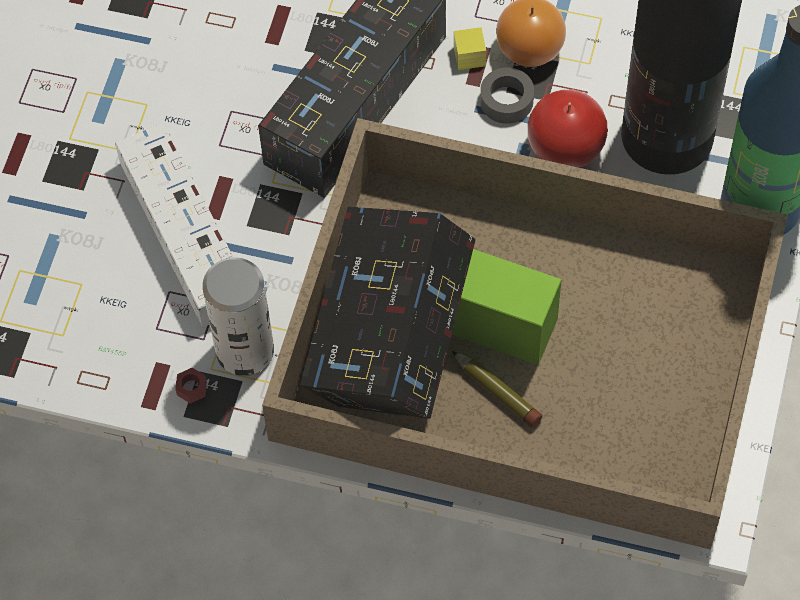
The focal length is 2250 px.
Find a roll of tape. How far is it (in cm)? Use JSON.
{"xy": [507, 80], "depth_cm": 216.0}
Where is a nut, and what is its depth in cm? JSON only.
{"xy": [194, 393], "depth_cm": 201.0}
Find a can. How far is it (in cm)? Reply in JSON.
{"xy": [238, 316], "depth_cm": 192.4}
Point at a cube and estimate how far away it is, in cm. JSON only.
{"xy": [469, 48], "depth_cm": 215.8}
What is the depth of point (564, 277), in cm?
206.9
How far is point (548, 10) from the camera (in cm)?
213.9
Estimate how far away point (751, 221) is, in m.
2.019
